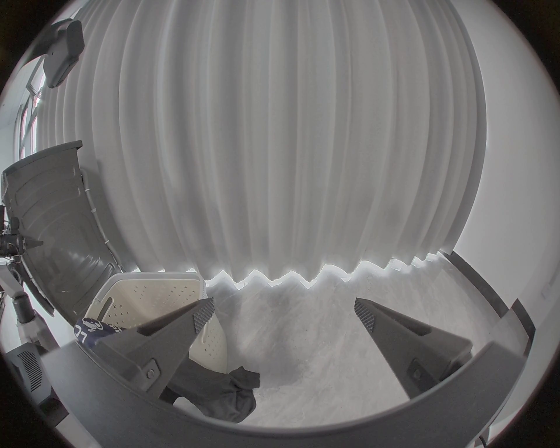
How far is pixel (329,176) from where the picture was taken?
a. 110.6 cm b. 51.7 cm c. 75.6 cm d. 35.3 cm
b.
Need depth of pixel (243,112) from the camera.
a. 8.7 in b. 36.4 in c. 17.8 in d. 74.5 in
c.
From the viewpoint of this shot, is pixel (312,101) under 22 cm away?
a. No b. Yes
a.
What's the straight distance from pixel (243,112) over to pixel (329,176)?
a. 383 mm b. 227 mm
a.
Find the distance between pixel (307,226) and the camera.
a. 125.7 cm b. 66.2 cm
b.
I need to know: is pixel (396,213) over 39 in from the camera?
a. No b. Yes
a.
